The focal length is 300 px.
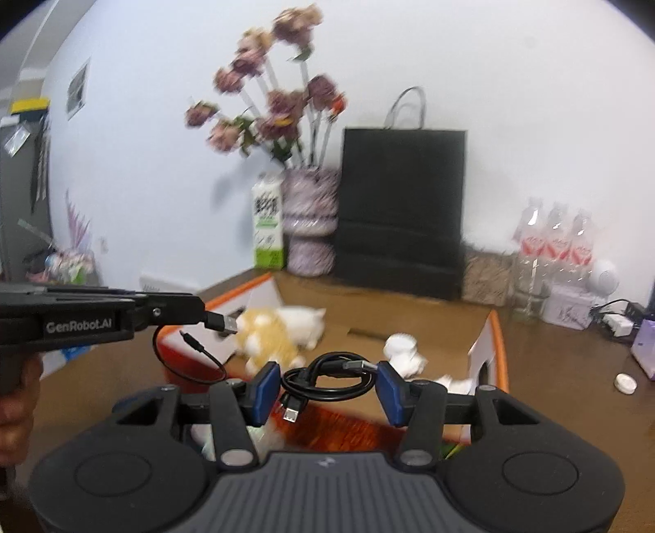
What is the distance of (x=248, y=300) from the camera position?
42.5 centimetres

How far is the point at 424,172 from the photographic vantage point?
20.59 inches

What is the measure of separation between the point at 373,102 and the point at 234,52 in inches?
19.73

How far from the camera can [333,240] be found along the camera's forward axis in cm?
69.7

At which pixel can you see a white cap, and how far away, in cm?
[399, 344], 38.5 cm

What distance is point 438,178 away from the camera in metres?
0.512

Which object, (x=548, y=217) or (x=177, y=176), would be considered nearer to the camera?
(x=548, y=217)

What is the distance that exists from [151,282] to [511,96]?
1442 millimetres

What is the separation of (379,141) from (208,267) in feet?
2.386

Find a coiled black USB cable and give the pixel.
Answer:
(328, 379)

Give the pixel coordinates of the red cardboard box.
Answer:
(495, 328)

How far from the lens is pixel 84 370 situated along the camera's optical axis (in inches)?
12.82

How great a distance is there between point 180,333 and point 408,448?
31.1 centimetres

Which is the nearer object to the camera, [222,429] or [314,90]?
[222,429]

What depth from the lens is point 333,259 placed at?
28.60 inches

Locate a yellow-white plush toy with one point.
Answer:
(283, 332)

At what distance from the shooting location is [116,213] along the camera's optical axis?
1186mm

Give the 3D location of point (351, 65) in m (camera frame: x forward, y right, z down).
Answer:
(0.586, 0.056, -0.561)

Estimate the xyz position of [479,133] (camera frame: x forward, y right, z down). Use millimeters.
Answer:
(533, 330, -354)

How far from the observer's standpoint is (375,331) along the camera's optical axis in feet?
1.438

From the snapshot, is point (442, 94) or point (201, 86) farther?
point (201, 86)
